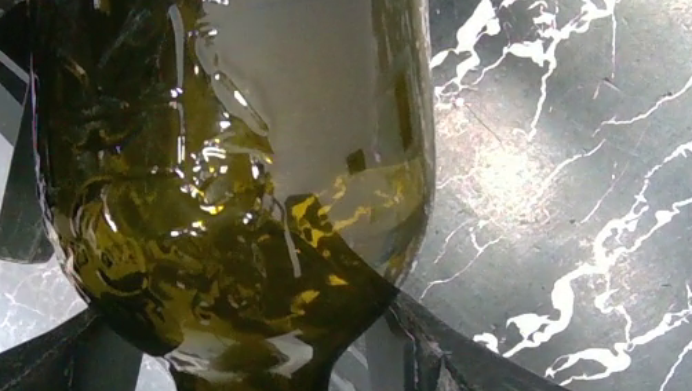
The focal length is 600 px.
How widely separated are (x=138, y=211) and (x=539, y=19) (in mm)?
282

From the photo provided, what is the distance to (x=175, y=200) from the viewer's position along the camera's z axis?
9.4 centimetres

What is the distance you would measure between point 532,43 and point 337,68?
0.850 feet

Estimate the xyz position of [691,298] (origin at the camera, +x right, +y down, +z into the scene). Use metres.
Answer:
(0.187, 0.056, 0.340)

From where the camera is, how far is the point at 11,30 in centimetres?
13.5

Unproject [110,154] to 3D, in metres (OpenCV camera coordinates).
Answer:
(-0.039, -0.007, 0.096)

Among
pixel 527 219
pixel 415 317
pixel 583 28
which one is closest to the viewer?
pixel 415 317

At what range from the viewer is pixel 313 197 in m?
0.10

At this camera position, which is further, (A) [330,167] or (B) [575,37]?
(B) [575,37]

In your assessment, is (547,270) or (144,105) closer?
(144,105)

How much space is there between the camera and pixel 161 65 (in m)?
0.09

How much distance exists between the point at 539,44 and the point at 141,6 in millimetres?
276

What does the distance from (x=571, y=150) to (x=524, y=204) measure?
0.128 feet

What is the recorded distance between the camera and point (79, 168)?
0.10m

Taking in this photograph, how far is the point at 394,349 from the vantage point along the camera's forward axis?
0.11 meters

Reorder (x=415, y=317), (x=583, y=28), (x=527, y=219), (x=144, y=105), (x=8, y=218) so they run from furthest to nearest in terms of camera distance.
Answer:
(x=527, y=219)
(x=583, y=28)
(x=8, y=218)
(x=415, y=317)
(x=144, y=105)

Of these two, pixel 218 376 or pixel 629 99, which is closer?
pixel 218 376

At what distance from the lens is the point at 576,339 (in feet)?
1.21

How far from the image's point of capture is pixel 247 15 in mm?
93

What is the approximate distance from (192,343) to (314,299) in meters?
0.02

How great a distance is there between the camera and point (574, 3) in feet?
1.04

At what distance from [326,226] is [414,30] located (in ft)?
0.13

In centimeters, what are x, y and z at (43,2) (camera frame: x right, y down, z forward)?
(-5.3, -3.4, 10.1)
